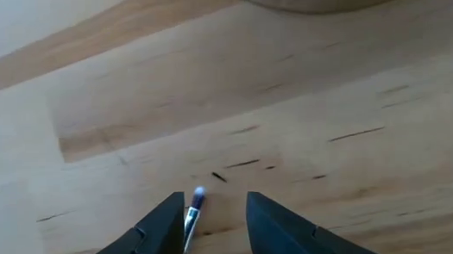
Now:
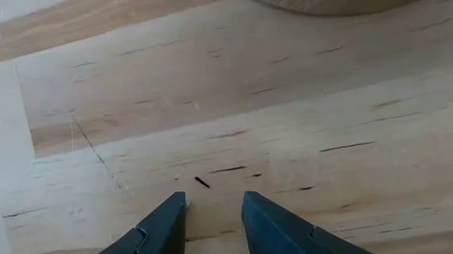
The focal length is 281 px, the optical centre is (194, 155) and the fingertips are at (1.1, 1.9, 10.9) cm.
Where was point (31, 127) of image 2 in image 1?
[59, 135]
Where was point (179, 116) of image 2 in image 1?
[193, 117]
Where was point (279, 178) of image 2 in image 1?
[293, 169]
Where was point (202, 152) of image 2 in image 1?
[216, 149]
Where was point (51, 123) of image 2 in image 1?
[77, 131]
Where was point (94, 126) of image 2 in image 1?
[115, 131]
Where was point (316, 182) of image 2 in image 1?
[328, 171]
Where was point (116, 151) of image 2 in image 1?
[136, 153]
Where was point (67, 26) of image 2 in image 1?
[87, 43]
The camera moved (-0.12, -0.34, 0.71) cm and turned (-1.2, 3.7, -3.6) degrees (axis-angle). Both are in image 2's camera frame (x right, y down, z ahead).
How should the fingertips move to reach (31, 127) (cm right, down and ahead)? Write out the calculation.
Same point in image 1: (59, 135)
Lens distortion: small
Corrected for the turn = (59, 135) rotated by (1.2, -3.7, 3.6) degrees = (37, 119)
Parallax in y = 119 − 127 = -8 px, too small to triangulate
Depth by eye ≈ 11.7 cm
Right of the camera = (x − centre x) × depth ÷ focal length = (31 − 194) × 11.7 ÷ 281 = -6.8 cm
Down from the camera = (y − centre y) × depth ÷ focal length = (127 − 155) × 11.7 ÷ 281 = -1.2 cm
Offset = (right, down, depth) − fingertips = (-6.8, -1.2, 11.7) − (1.1, 1.9, 10.9) = (-7.9, -3.1, 0.8) cm
Between the fingers? no
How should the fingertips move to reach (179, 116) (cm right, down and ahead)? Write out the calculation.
Same point in image 1: (193, 117)
Lens distortion: small
Corrected for the turn = (193, 117) rotated by (1.2, -3.7, 3.6) degrees = (177, 110)
Parallax in y = 110 − 116 = -6 px, too small to triangulate
Depth by eye ≈ 11.1 cm
Right of the camera = (x − centre x) × depth ÷ focal length = (179 − 194) × 11.1 ÷ 281 = -0.6 cm
Down from the camera = (y − centre y) × depth ÷ focal length = (116 − 155) × 11.1 ÷ 281 = -1.5 cm
Offset = (right, down, depth) − fingertips = (-0.6, -1.5, 11.1) − (1.1, 1.9, 10.9) = (-1.7, -3.4, 0.2) cm
Between the fingers? no
